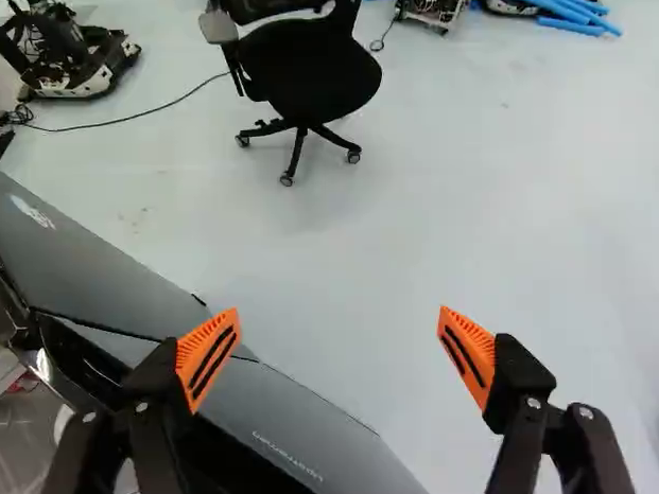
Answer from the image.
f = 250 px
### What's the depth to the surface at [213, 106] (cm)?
161.3 centimetres

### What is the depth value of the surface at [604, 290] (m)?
1.037 metres

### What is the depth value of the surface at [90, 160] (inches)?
55.2 inches

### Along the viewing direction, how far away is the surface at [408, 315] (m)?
0.998 metres

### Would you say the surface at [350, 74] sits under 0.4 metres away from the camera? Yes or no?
no

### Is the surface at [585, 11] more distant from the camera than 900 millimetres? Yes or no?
yes

